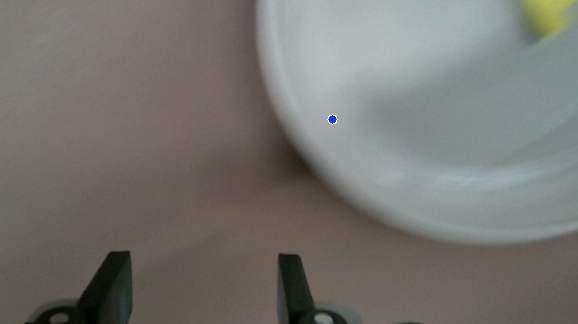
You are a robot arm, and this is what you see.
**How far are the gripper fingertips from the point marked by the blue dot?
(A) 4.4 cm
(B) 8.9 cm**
B

